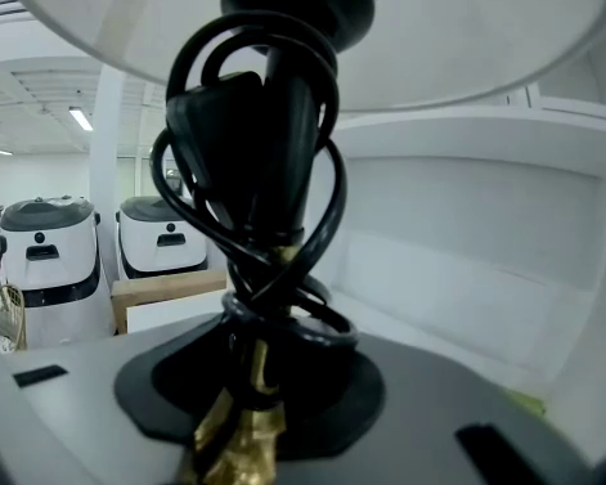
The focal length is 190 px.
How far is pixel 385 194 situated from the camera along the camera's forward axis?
0.554m

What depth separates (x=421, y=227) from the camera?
19.70 inches

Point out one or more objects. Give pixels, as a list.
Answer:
- shade [474, 9]
- black cord [339, 194]
- brass stem [241, 434]

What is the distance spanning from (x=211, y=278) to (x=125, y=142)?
4.522 metres

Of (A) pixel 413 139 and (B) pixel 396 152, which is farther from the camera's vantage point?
(B) pixel 396 152

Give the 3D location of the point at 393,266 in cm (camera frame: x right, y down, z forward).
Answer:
(26.5, 7.4, 56.6)

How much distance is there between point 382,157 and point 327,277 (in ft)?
1.432

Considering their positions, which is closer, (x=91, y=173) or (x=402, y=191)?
(x=402, y=191)

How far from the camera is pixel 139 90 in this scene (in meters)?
1.502

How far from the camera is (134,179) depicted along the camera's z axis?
294.2cm

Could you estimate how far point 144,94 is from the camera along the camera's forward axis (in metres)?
1.618

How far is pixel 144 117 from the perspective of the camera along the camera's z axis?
2.215 meters

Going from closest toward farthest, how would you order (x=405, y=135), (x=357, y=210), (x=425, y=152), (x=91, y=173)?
(x=405, y=135) → (x=425, y=152) → (x=357, y=210) → (x=91, y=173)

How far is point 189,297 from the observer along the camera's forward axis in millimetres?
601

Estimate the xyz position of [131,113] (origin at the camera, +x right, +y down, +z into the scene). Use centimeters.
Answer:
(-271.0, -207.4, 197.5)

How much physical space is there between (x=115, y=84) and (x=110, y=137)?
0.515 m

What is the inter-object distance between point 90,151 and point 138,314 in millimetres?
1627

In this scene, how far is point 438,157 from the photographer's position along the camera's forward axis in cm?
44.0
